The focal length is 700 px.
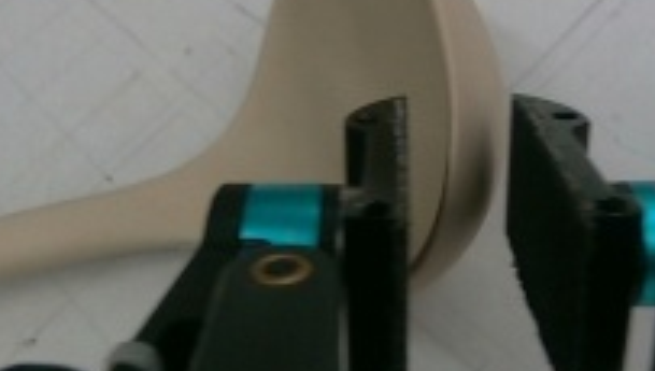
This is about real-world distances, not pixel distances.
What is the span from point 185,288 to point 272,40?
0.109 meters

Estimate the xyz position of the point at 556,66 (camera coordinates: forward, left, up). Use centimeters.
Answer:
(15.7, -5.3, 2.8)

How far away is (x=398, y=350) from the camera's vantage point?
0.265ft

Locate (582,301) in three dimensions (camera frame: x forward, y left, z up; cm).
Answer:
(7.7, -2.8, -1.3)

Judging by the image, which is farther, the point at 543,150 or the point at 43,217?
the point at 43,217

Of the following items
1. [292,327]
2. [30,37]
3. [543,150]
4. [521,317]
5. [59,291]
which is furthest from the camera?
[30,37]

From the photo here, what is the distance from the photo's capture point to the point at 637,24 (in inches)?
6.14

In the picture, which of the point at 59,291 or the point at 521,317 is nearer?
the point at 521,317

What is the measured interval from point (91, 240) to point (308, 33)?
0.069m

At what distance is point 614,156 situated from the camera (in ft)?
0.471

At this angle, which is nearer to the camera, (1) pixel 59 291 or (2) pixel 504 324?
(2) pixel 504 324

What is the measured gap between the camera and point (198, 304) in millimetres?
76

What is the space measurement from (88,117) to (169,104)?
0.072 feet

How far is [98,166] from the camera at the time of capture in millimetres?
177

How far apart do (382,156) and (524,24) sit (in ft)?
0.302

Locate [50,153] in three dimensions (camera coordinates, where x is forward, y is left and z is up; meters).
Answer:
(0.183, 0.070, 0.009)

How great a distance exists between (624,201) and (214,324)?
0.149ft

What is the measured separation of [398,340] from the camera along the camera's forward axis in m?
0.080

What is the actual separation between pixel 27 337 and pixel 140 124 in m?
0.055

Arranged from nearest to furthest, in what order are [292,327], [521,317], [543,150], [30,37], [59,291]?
[292,327] < [543,150] < [521,317] < [59,291] < [30,37]

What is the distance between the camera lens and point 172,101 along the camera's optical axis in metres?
0.180

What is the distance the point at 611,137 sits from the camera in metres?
0.146

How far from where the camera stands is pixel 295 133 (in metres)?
0.165
